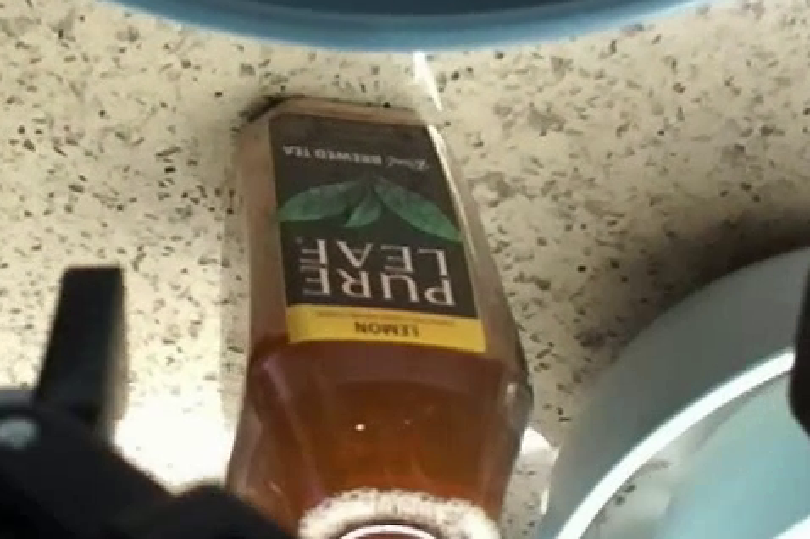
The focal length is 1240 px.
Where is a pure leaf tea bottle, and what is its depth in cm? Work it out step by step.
Location: (385, 365)
Endpoints: (250, 345), (518, 354)
Apparent size = sqrt((518 - 250)^2 + (354 - 345)^2) = 268 px
Physical size ≈ 5.8 cm
Distance = focal length * physical size / apparent size = 1240 * 5.8 / 268 = 26.8 cm
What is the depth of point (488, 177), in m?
0.380
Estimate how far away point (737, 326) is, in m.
0.326
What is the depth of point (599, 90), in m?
0.365
